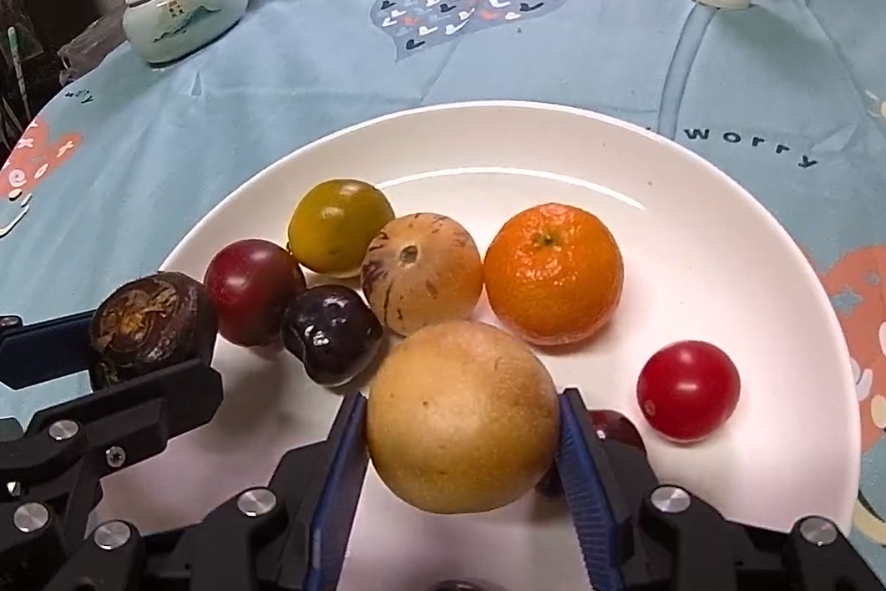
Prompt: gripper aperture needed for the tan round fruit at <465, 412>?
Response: Around 42 millimeters

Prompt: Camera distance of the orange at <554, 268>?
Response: Around 151 millimeters

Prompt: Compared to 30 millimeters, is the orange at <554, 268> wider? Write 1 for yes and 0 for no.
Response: 1

